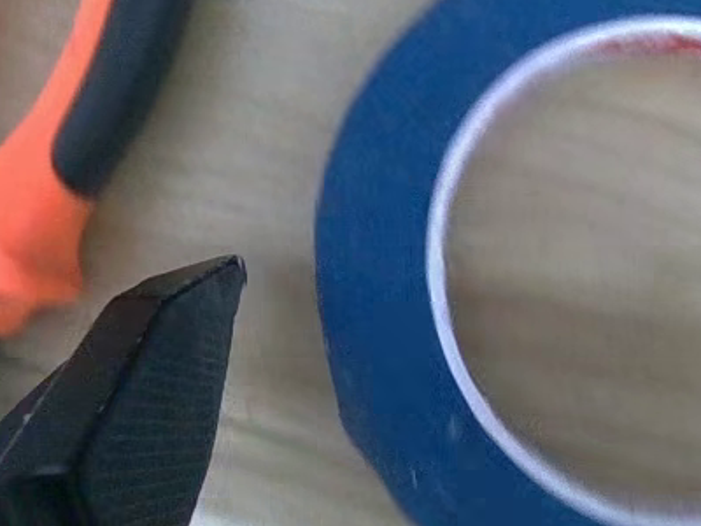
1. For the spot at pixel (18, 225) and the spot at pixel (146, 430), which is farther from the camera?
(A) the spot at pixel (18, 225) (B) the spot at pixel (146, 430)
(A)
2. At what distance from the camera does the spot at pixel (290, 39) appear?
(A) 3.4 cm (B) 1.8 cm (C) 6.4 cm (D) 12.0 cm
(D)
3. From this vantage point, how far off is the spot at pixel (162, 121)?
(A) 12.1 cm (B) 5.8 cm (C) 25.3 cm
(A)
